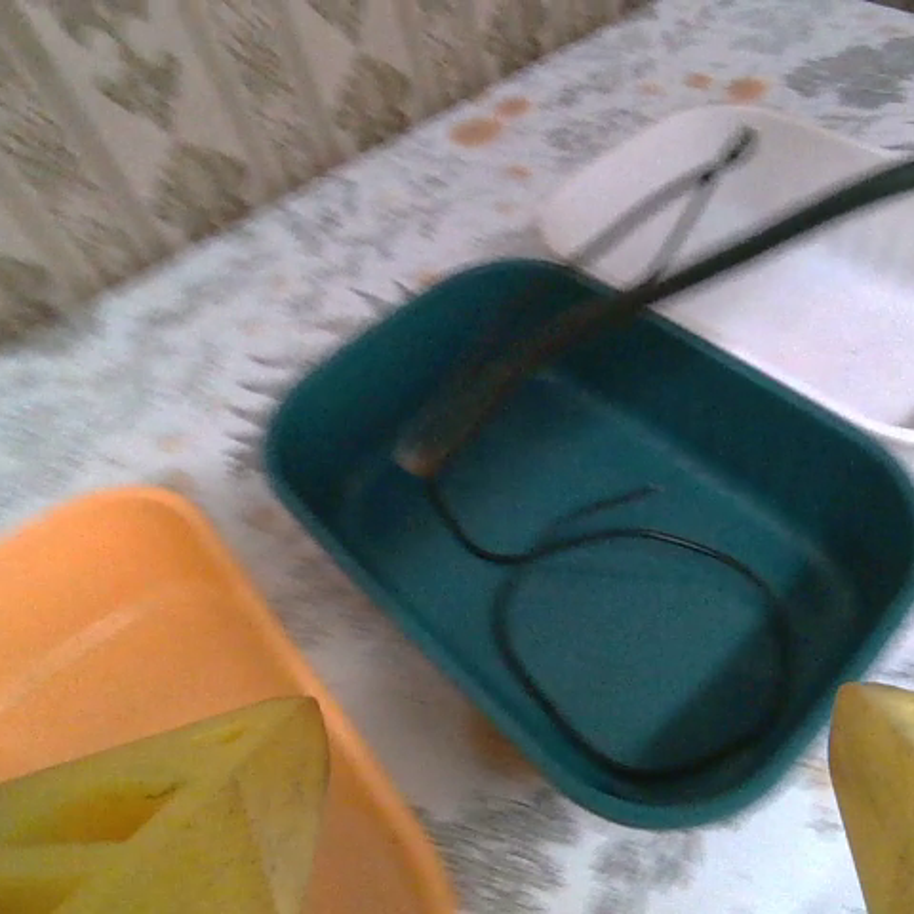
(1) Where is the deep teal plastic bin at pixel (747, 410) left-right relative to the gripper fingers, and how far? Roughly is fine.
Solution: Right by 7 cm.
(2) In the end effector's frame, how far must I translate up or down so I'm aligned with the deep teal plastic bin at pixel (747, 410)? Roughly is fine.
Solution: Down by 4 cm.
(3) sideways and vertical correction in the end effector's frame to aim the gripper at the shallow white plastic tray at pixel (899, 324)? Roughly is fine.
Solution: Right by 17 cm, down by 3 cm.
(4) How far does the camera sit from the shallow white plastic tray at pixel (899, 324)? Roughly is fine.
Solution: 39 cm.
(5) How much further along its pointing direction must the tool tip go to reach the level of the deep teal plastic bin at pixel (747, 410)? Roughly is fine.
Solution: 21 cm.
